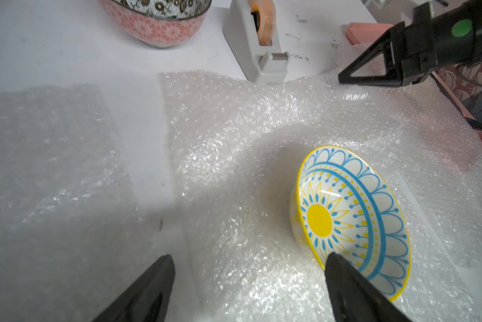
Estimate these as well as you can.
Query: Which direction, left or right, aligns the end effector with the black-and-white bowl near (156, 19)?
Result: Left, no doubt.
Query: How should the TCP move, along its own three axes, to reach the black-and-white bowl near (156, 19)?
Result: Move 8.2 centimeters left, 11.9 centimeters up and 13.4 centimeters forward.
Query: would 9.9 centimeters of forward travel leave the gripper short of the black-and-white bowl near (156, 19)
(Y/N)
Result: Y
